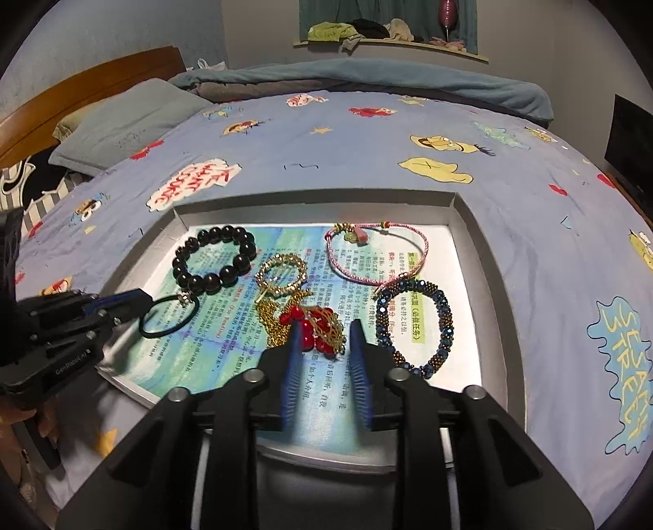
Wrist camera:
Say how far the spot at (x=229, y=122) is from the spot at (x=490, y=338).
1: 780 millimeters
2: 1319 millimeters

1: 780 millimeters

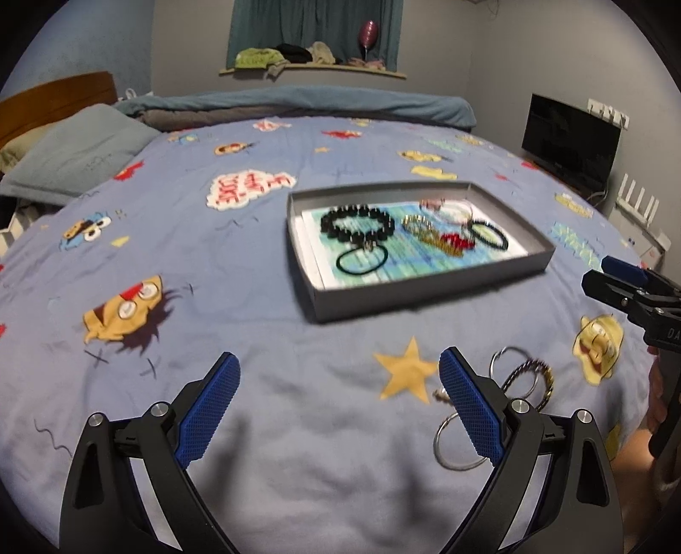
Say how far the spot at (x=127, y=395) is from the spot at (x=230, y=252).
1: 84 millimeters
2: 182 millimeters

2: 182 millimeters

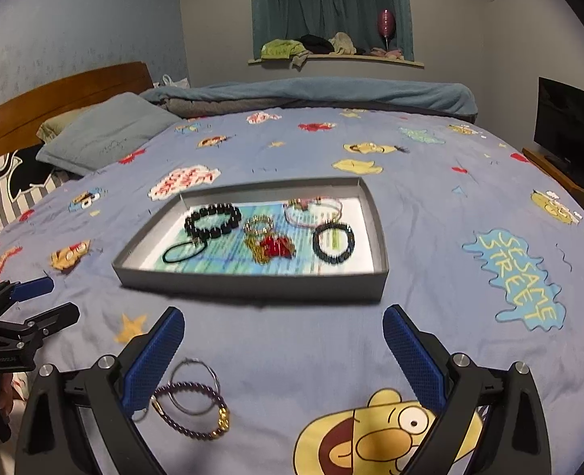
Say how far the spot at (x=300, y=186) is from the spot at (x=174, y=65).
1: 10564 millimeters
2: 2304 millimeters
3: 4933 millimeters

2: 2304 millimeters

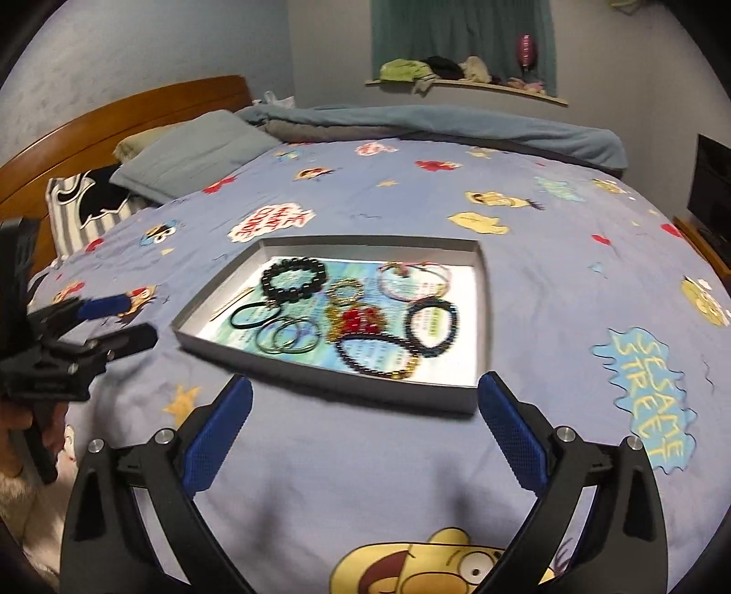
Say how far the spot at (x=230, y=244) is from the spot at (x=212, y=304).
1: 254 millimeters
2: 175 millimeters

2: 175 millimeters

